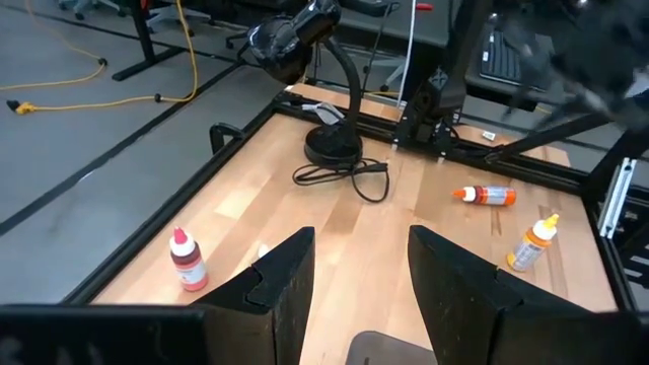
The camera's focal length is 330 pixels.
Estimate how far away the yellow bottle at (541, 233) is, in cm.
52.6
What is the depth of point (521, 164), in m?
0.738
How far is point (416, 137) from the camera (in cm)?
74.3
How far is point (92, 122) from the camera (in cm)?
211.7
